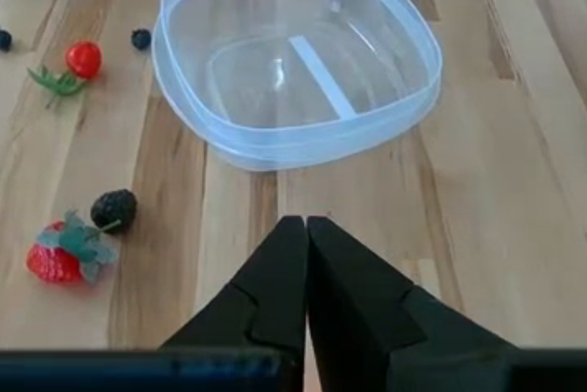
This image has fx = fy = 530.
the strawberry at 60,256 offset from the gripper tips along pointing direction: 14.2 centimeters
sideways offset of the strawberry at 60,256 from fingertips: left by 11.7 centimeters
